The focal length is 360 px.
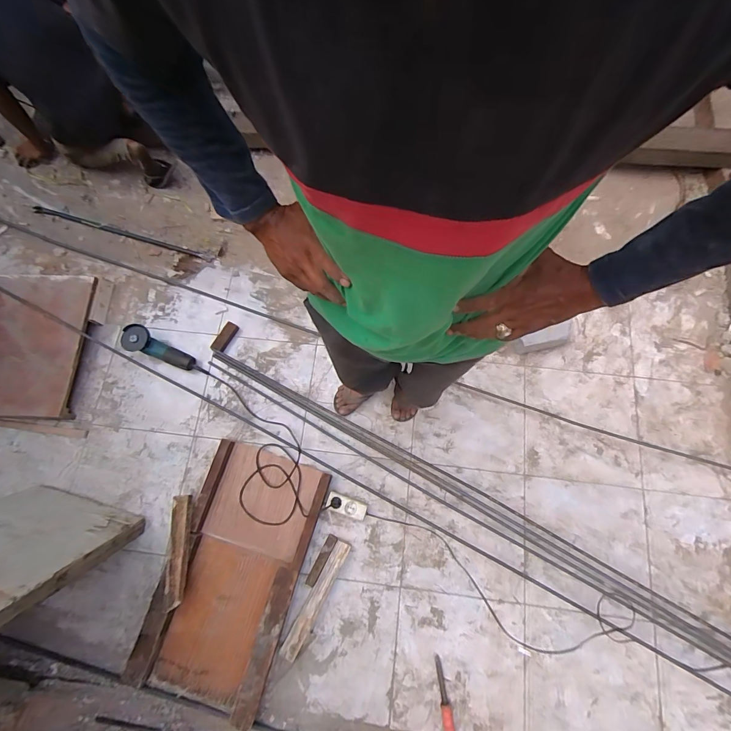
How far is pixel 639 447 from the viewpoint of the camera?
131.1 centimetres

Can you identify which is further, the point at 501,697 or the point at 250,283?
the point at 250,283

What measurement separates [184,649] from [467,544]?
38.25 inches

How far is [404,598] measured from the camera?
1.18 m

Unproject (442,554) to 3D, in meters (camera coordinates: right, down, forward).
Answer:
(0.259, 0.639, 1.217)

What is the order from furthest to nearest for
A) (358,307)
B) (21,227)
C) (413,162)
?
(21,227)
(358,307)
(413,162)

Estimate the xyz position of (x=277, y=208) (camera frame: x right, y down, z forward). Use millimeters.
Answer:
(-116, -207, 478)

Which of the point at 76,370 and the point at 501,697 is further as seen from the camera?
the point at 76,370

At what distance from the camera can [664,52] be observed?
0.16 meters

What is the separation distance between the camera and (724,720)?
3.542 ft

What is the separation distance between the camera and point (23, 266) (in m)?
1.48

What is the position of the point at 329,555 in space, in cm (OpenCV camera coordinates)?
(-12.1, 63.3, 120.5)

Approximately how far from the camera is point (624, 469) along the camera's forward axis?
50.79 inches

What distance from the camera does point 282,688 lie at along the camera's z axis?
1.13 meters

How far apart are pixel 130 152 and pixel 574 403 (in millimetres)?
1998

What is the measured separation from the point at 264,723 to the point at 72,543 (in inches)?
31.87

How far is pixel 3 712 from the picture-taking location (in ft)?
3.37

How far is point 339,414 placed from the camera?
132.8cm

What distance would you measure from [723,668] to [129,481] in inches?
80.35

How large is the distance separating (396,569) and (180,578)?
2.263 ft

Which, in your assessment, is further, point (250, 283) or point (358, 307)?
point (250, 283)

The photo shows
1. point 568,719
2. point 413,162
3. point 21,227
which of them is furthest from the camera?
point 21,227

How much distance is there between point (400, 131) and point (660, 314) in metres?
1.71
